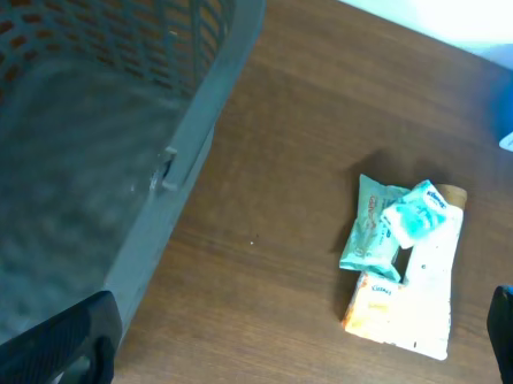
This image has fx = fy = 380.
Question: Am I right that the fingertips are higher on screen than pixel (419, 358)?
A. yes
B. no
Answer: A

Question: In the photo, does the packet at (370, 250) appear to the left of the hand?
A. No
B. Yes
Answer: A

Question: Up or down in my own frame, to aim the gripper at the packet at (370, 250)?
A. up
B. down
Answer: B

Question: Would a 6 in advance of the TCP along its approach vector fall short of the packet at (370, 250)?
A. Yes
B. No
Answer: A

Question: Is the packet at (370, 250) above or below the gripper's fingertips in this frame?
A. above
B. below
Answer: A

